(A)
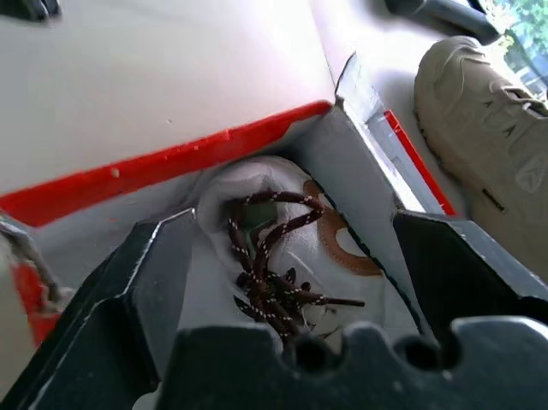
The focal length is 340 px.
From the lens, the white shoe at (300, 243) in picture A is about sixteen centimetres away.
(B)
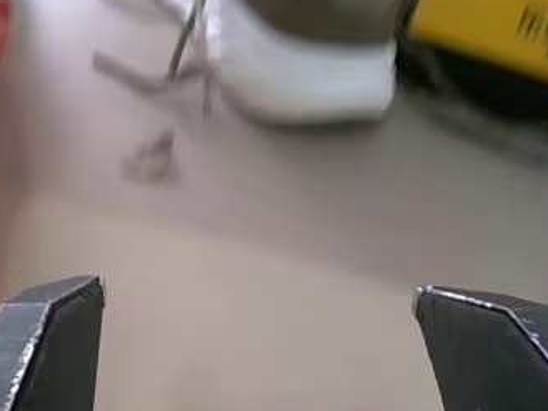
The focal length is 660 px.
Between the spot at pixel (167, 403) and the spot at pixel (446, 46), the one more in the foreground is the spot at pixel (167, 403).
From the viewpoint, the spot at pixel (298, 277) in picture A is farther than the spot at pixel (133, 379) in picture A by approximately nine centimetres.
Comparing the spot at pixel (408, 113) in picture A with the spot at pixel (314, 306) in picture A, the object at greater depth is the spot at pixel (408, 113) in picture A.
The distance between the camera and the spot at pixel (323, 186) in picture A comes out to eighteen centimetres.
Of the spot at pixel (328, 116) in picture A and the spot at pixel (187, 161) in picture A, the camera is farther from the spot at pixel (328, 116) in picture A.
